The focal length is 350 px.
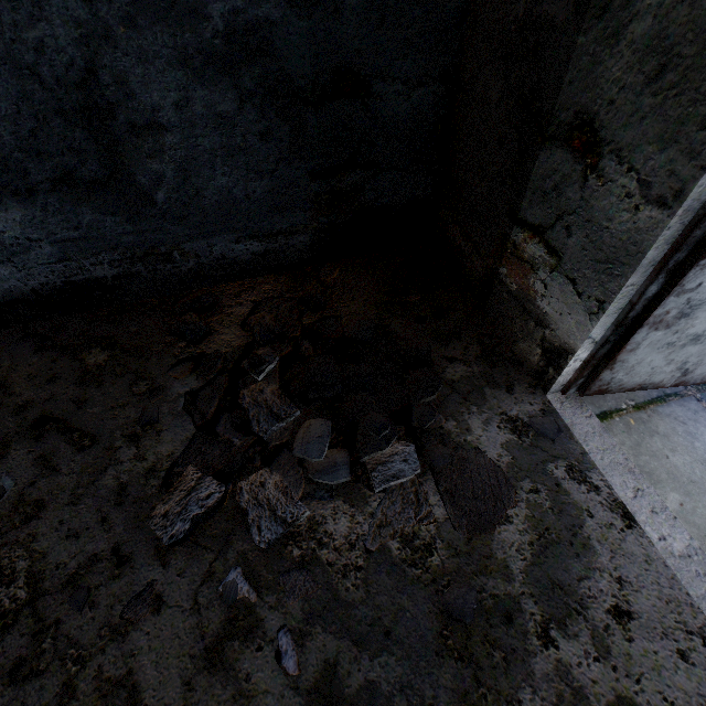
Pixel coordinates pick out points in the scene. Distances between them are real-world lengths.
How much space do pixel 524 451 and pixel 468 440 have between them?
0.32m

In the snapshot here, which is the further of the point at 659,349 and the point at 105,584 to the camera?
the point at 659,349

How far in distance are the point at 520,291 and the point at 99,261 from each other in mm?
3051

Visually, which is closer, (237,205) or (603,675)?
(603,675)

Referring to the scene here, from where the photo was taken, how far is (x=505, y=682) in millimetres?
1450

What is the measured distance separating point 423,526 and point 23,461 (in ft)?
7.89

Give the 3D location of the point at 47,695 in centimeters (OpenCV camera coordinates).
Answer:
(-129, 144, 149)

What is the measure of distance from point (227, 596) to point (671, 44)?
2.79 m

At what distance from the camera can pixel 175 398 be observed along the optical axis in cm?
239

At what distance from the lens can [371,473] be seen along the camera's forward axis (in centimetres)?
195

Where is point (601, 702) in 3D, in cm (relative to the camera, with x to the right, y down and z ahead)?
(99, 139, 140)

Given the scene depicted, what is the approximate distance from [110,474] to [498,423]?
2335 mm

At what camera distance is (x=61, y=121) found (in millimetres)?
2025

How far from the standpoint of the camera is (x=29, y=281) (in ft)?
8.73

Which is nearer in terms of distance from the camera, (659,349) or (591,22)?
(591,22)

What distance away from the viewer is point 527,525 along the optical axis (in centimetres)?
181

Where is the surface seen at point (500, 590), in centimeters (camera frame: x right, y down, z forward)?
(69, 111, 164)

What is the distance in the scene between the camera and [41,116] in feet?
6.51

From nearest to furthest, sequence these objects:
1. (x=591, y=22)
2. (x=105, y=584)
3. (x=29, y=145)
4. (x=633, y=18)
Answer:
(x=633, y=18) → (x=591, y=22) → (x=105, y=584) → (x=29, y=145)

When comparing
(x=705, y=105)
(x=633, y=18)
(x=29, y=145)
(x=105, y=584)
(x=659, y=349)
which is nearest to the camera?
(x=705, y=105)

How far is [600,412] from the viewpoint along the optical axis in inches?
90.4

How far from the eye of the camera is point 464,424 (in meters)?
2.18

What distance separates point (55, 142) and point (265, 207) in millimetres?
1257
